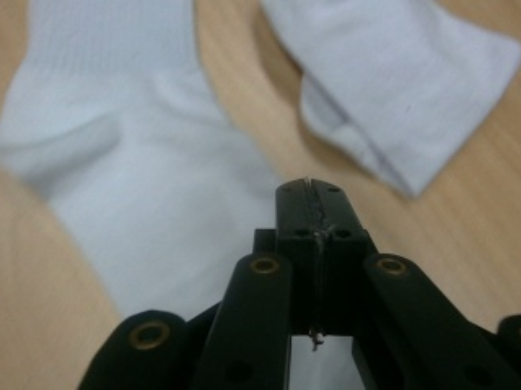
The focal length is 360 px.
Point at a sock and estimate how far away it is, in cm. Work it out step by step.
Location: (155, 182)
Edge pixels: (39, 193), (219, 106)
Span in pixels = √((219 - 39)² + (193 - 106)²) = 200 px
Actual span ≈ 8.0 cm
Distance = focal length × actual span / span in pixels = 360 × 8.0 / 200 = 14.4 cm
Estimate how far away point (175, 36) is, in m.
0.16
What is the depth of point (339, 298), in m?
0.08
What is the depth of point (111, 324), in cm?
13.1
